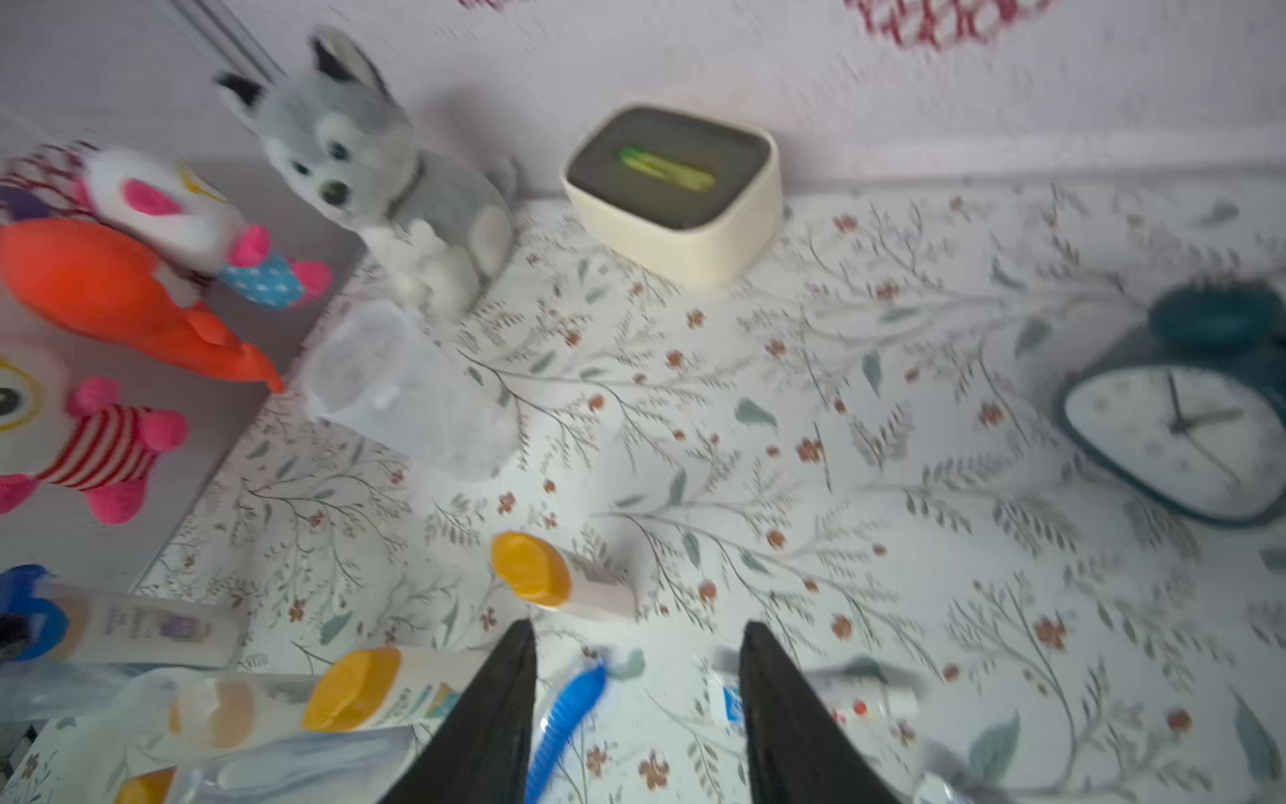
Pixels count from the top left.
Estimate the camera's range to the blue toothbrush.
27.1 cm

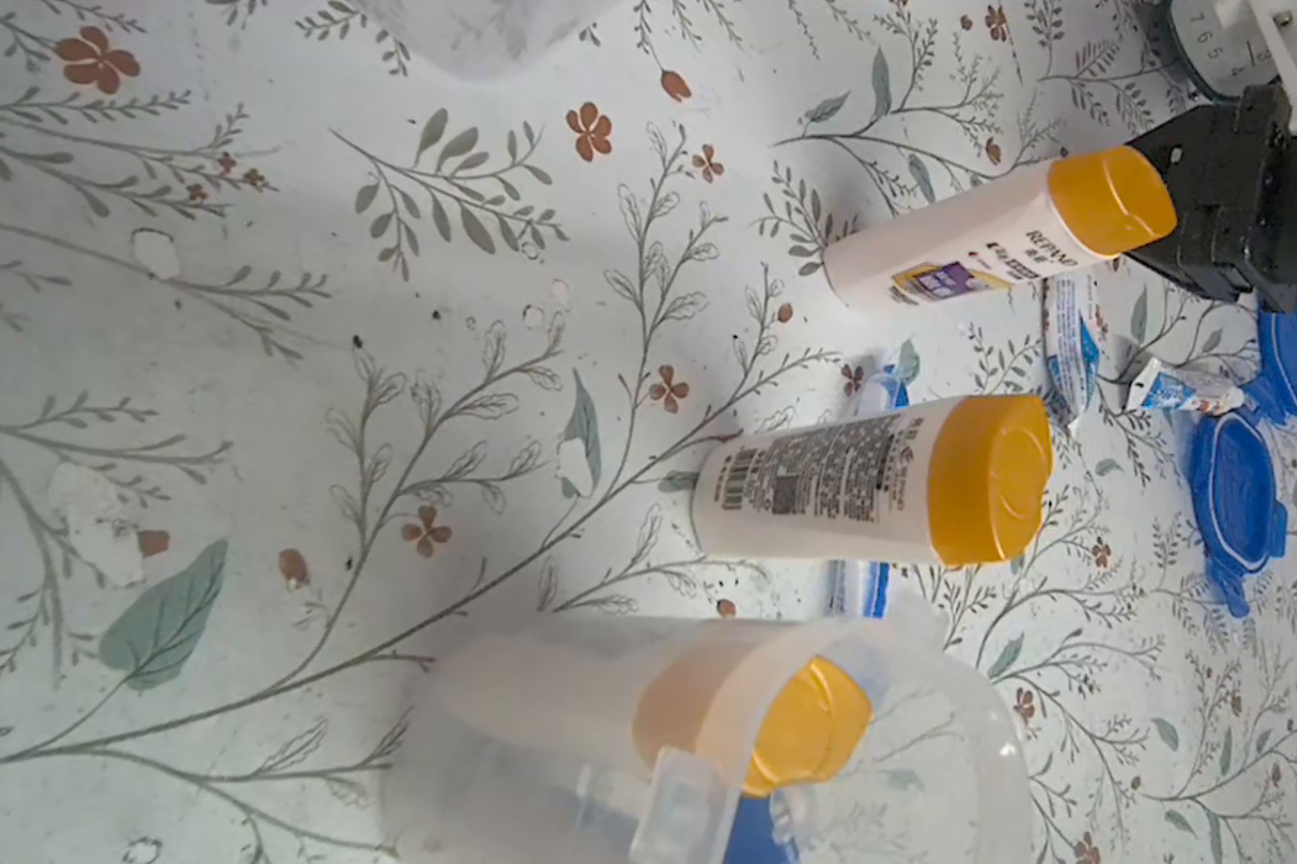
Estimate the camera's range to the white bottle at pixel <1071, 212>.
28.4 cm

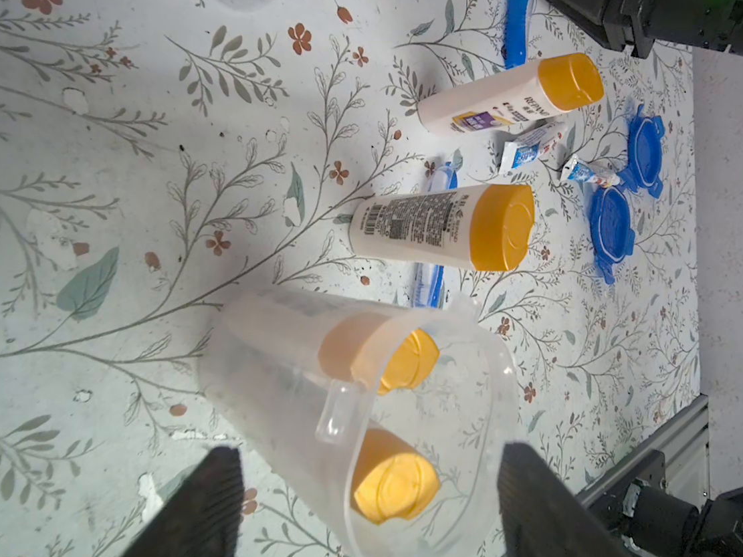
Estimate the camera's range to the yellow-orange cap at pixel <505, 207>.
20.6 cm

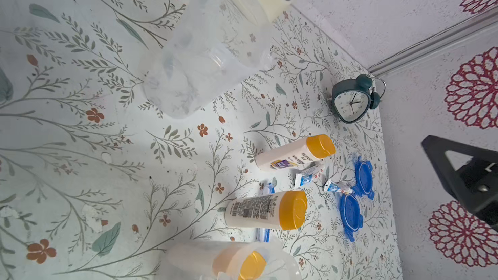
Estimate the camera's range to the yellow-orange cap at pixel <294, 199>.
23.1 cm

